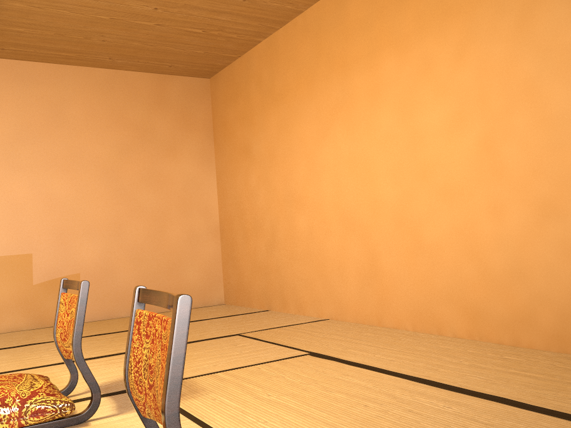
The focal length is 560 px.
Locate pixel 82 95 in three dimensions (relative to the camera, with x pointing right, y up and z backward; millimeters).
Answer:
(-1997, 1166, -5434)

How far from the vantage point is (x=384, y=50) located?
375 centimetres

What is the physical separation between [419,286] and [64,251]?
340 cm

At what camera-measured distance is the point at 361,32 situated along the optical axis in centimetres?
394

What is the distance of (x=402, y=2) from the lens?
141 inches

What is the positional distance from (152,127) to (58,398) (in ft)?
13.4

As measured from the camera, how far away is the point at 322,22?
14.2 feet

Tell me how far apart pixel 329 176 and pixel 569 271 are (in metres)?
2.01

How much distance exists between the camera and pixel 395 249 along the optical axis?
3726 mm

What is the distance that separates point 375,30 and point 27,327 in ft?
12.9

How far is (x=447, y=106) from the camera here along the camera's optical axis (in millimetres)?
3305

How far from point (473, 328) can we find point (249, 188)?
2.83 meters

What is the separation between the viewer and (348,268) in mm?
4164

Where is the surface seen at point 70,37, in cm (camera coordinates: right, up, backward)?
(-183, 150, -472)

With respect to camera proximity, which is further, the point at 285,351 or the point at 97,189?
the point at 97,189

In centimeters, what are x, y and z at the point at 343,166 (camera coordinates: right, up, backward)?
(43, 36, -417)

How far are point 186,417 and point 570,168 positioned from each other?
6.84 ft

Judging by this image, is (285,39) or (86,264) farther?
(86,264)

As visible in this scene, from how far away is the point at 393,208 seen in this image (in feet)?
12.2

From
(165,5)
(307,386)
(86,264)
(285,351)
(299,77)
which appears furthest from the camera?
(86,264)

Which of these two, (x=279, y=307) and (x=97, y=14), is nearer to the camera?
(x=97, y=14)

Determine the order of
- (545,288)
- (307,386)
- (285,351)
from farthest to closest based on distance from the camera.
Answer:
(285,351)
(545,288)
(307,386)

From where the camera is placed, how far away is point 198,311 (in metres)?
5.55
